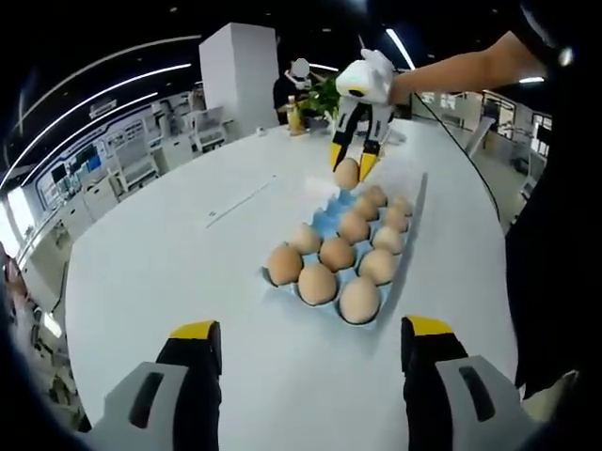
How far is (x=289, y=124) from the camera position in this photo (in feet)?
2.976

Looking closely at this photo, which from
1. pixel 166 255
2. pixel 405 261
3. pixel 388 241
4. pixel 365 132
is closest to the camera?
pixel 388 241

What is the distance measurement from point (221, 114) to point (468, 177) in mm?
3061

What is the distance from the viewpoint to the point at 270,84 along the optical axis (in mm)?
2727

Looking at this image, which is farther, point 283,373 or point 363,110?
point 363,110

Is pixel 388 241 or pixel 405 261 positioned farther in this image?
pixel 405 261

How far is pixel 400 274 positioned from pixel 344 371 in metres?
0.143

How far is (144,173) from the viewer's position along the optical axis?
1685mm

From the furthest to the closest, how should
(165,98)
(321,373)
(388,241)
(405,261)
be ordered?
(165,98) → (405,261) → (388,241) → (321,373)

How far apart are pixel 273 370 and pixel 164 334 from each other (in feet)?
0.510

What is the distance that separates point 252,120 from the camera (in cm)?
282.0

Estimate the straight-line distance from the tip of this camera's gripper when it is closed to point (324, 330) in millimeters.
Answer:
91

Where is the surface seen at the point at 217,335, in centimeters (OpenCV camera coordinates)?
(-4.9, 6.0, 9.2)

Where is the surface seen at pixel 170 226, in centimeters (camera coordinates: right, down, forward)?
(-30.8, -0.5, 37.9)

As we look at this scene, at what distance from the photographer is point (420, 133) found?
0.925 meters

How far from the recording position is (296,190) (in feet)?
1.440

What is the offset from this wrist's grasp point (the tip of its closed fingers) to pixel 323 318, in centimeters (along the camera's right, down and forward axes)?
(2.2, 4.8, 7.8)

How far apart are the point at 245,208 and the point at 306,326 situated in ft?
0.926

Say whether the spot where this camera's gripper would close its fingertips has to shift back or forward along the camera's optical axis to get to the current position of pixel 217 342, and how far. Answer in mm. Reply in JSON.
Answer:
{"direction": "back", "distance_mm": 36}

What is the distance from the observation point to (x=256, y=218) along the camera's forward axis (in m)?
0.365

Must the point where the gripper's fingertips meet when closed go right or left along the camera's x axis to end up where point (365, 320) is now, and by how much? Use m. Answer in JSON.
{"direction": "right", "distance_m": 0.060}

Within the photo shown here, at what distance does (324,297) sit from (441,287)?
0.524ft

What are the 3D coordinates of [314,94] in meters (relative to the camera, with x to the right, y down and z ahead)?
(0.038, -0.586, 0.721)

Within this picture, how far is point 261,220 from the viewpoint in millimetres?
359

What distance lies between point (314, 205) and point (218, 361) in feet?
1.085

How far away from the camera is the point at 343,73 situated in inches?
8.09

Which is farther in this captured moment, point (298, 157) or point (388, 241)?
point (298, 157)
